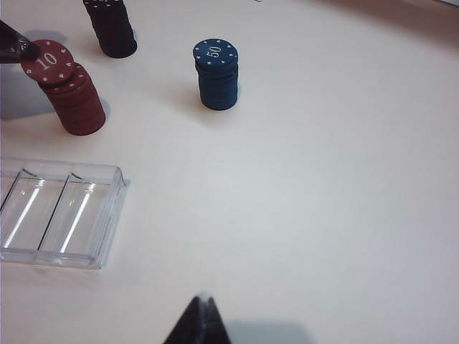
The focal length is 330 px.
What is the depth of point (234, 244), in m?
0.255
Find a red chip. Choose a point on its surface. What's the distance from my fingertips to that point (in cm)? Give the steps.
Where the fingertips would meet: pixel (203, 297), depth: about 9.6 cm
Red chip: pixel (53, 67), depth: about 26.9 cm
Forward = object depth - fingertip depth = 26.9 - 9.6 = 17.3 cm
Right of the fingertips: about -13.9 cm
Down from the fingertips: about -12.2 cm
Distance = sqrt(forward^2 + right^2 + down^2) = sqrt(17.3^2 + (-13.9)^2 + (-12.2)^2) = 25.3 cm
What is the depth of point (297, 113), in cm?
33.7
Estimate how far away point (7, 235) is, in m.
0.252
